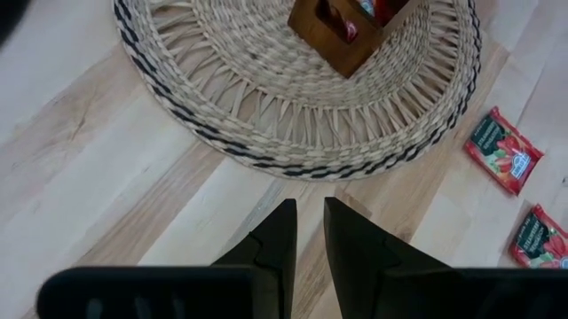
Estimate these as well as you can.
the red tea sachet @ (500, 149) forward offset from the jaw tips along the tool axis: 19 cm.
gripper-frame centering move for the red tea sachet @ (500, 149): 21 cm right / 3 cm down.
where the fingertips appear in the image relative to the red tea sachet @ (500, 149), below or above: Below.
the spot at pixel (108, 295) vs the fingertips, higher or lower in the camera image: Lower.
